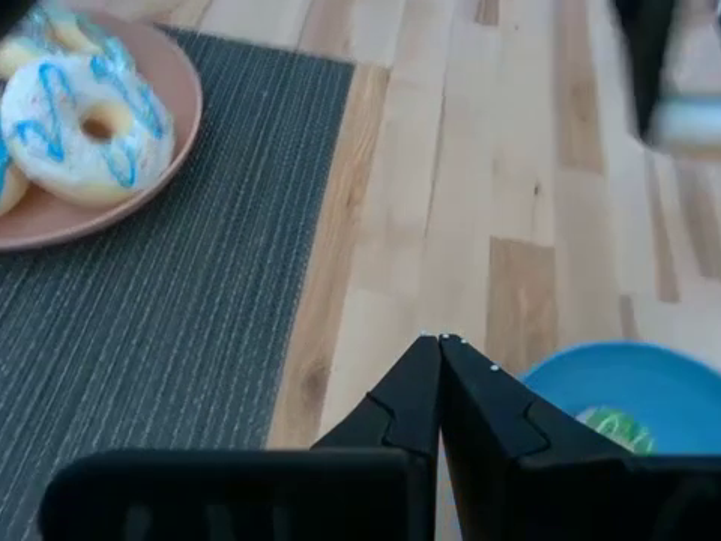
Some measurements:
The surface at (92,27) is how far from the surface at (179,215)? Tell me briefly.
About 5.4 in, straight-line.
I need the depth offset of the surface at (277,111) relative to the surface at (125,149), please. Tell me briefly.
Around 3.2 in, I think.
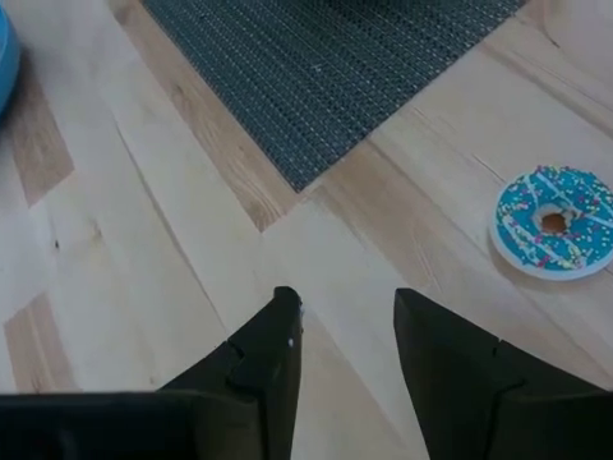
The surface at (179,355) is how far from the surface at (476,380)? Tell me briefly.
About 7.3 in, straight-line.
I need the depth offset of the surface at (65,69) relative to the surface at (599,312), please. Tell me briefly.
Around 7.7 in, I think.
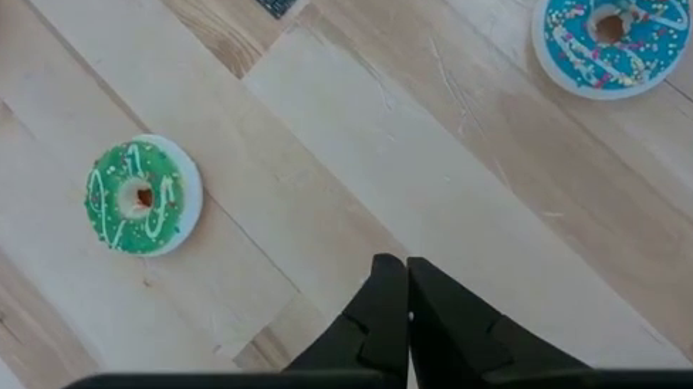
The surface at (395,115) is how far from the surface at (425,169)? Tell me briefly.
About 0.9 in, straight-line.
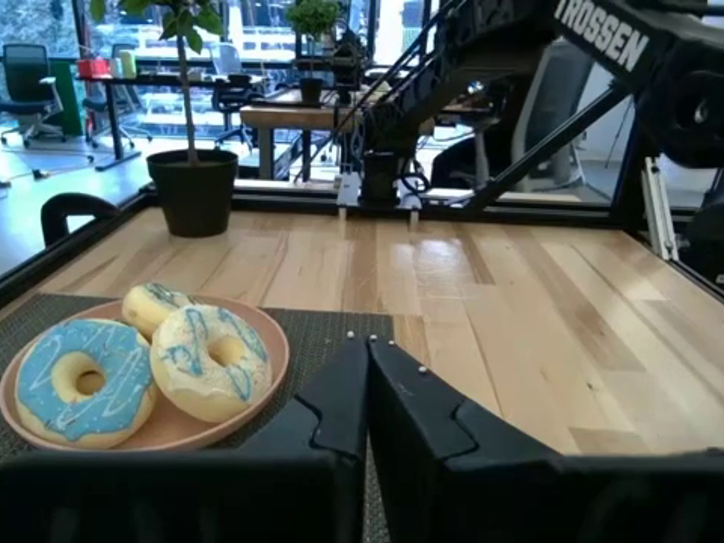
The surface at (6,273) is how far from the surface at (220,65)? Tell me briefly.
About 135.2 in, straight-line.
